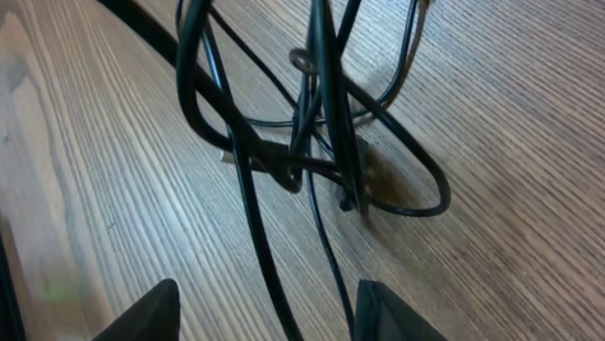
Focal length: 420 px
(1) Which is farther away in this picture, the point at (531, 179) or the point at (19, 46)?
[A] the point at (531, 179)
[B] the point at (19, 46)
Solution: B
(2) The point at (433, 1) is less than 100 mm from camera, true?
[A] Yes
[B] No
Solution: B
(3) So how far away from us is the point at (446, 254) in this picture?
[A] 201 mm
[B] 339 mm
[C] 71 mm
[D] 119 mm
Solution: A
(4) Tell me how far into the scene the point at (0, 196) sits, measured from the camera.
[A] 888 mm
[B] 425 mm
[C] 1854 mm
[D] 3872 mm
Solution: B
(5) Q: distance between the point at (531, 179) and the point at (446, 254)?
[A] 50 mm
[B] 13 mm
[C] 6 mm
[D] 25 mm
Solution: A
